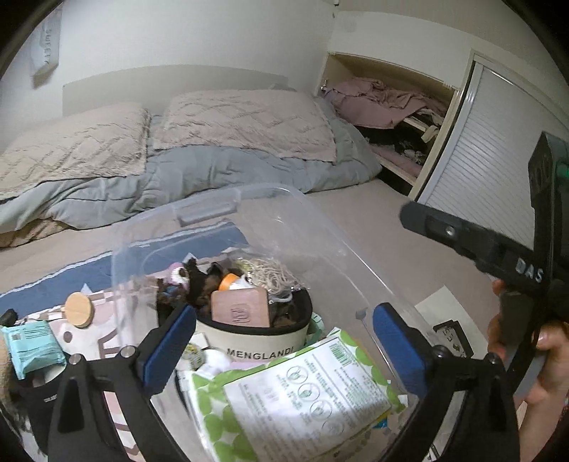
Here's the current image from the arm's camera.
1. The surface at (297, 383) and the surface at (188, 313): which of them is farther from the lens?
the surface at (297, 383)
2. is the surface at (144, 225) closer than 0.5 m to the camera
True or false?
true
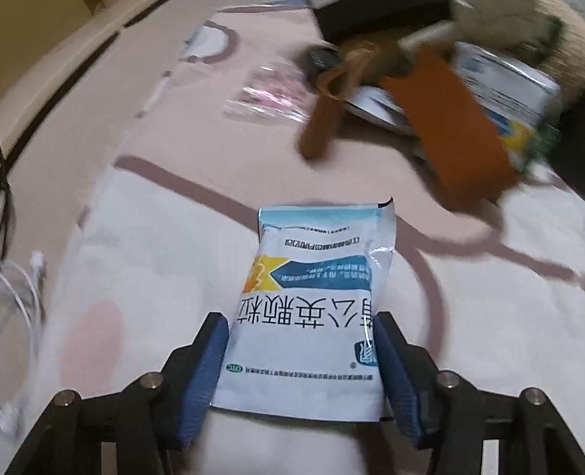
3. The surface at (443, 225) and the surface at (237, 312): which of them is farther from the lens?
the surface at (443, 225)
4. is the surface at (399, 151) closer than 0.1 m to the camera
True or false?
false
